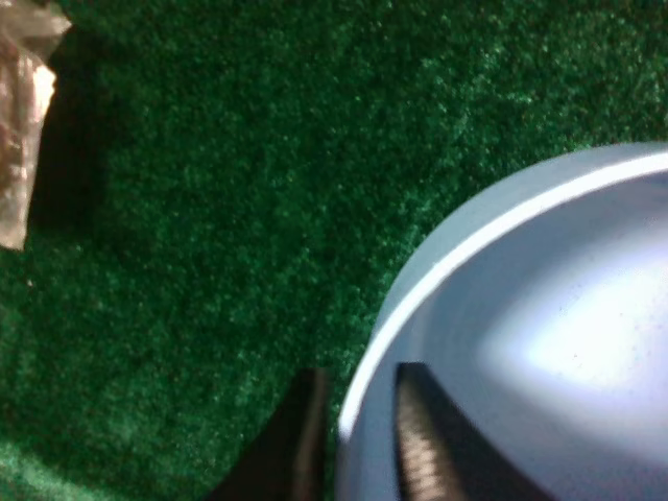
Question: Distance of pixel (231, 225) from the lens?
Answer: ~6.0 inches

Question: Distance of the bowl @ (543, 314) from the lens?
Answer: ~5.5 inches

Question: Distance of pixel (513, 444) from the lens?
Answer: ~5.8 inches

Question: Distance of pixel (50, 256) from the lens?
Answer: ~6.3 inches

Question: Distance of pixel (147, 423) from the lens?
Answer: ~6.7 inches

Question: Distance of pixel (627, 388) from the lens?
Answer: ~5.6 inches

